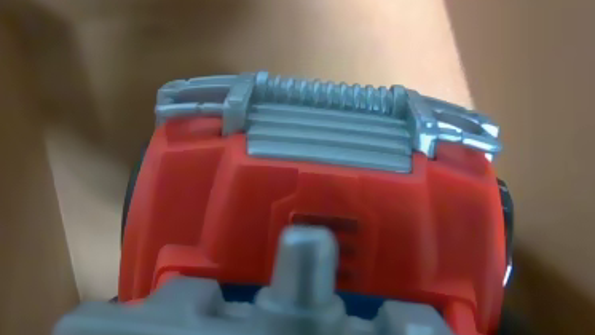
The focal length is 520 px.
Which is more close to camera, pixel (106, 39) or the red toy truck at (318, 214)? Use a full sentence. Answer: Between pixel (106, 39) and the red toy truck at (318, 214), the one that comes first in depth is the red toy truck at (318, 214).
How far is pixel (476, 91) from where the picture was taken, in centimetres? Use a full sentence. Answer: From the lens, pixel (476, 91) is about 22.3 centimeters away.
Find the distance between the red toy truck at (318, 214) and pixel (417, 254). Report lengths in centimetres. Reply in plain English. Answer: Straight-line distance, the red toy truck at (318, 214) to pixel (417, 254): 1.5 centimeters.
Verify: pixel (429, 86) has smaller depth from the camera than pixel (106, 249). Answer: no
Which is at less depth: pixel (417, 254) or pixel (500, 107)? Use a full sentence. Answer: Of pixel (500, 107) and pixel (417, 254), the one nearer the lens is pixel (417, 254).
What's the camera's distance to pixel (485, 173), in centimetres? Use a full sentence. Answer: Pixel (485, 173) is at a depth of 7.9 centimeters.
